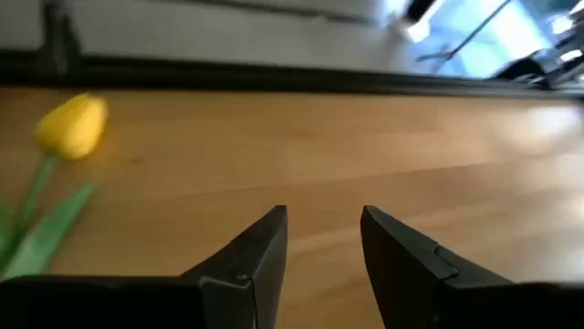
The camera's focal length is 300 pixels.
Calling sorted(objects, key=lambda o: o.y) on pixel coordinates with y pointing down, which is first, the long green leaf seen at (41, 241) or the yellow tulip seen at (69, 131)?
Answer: the yellow tulip
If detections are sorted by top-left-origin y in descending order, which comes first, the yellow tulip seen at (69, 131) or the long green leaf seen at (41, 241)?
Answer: the long green leaf
